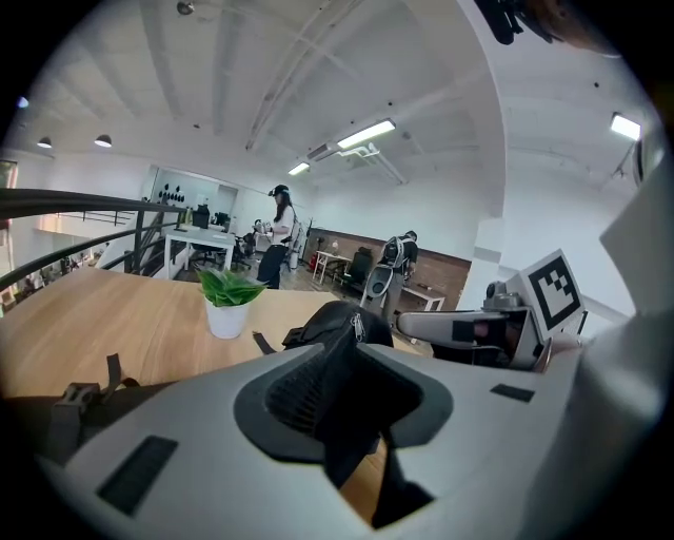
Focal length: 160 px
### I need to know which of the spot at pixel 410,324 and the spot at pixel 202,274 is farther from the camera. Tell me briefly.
I'd go with the spot at pixel 202,274.

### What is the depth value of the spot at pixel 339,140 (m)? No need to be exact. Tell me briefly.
2.4 m.

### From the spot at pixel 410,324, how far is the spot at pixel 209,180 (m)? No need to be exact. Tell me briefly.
Looks like 6.5 m.

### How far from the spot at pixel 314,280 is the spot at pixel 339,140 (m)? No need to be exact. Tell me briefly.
~3.1 m

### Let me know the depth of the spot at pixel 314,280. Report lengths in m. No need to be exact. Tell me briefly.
That's 4.1 m.

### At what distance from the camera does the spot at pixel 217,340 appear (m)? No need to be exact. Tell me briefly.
The camera is 0.3 m from the spot at pixel 217,340.

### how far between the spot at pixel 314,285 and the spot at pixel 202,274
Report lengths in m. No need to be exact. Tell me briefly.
~3.5 m

